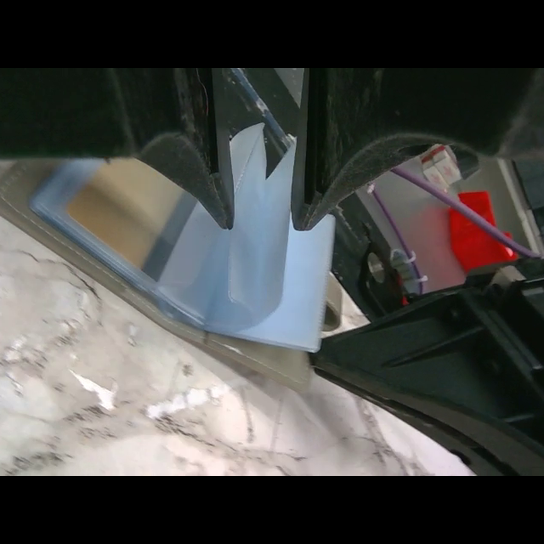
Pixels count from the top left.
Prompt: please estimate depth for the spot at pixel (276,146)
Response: approximately 0.293 meters

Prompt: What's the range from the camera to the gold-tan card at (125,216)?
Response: approximately 0.154 meters

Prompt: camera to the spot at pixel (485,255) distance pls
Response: approximately 0.679 meters

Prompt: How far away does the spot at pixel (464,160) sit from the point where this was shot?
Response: approximately 1.935 meters

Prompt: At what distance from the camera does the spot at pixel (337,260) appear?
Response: approximately 0.315 meters

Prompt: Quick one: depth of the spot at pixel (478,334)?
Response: approximately 0.172 meters

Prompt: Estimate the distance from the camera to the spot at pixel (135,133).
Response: approximately 0.032 meters

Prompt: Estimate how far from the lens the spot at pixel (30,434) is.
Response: approximately 0.108 meters

